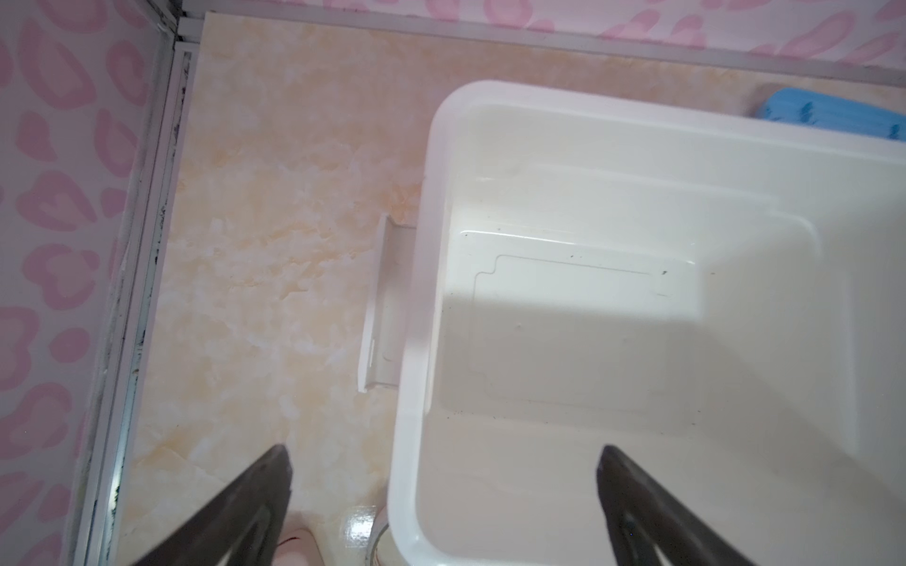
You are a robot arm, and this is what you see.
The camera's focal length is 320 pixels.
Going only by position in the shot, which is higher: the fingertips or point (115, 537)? The fingertips.
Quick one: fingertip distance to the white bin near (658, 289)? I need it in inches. About 13.5 inches.
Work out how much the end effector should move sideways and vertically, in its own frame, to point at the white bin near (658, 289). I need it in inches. Right 9.3 inches; down 2.8 inches.
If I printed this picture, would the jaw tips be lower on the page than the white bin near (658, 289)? Yes.
